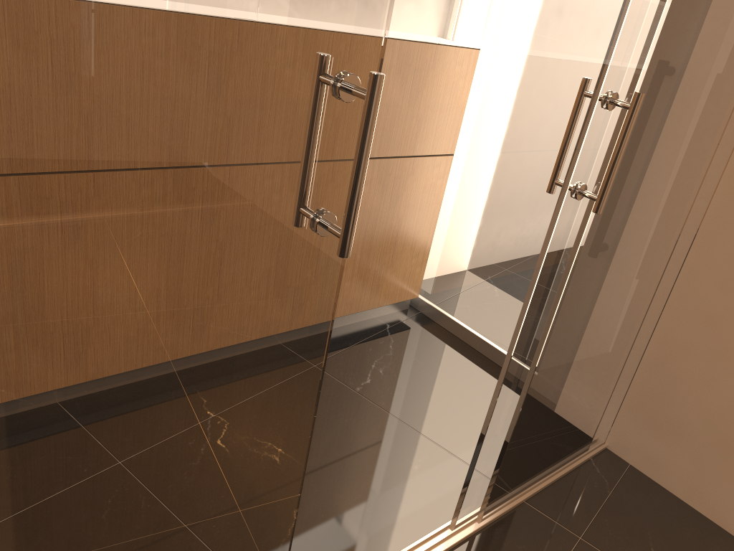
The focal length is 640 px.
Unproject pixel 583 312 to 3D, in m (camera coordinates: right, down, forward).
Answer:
(0.69, 0.12, 2.02)

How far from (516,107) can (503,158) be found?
24 cm

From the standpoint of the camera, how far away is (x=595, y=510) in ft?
8.01

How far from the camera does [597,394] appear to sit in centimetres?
246

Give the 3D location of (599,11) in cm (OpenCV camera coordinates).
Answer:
(95, -108, 261)

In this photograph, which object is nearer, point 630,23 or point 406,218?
point 630,23

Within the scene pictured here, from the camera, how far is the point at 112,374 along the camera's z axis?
100cm

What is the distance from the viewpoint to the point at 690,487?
2.56 m

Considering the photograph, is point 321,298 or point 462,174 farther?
point 462,174

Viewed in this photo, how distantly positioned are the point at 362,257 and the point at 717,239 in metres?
1.53

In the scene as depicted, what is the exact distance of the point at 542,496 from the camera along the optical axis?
8.07 ft

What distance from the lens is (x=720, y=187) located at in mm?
2306

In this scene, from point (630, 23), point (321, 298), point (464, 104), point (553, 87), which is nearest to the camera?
point (321, 298)

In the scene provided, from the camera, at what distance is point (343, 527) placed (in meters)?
2.14

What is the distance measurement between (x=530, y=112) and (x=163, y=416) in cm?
235

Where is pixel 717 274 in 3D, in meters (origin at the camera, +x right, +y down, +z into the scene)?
(1.30, 0.00, 2.36)

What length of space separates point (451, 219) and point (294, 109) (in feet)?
8.02

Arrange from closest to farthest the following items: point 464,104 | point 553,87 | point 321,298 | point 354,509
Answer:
point 321,298, point 354,509, point 553,87, point 464,104

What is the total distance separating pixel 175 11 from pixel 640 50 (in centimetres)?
124

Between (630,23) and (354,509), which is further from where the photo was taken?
(354,509)

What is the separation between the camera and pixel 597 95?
1573 millimetres

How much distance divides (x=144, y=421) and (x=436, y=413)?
74.3 inches

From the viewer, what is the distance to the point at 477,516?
2257 mm
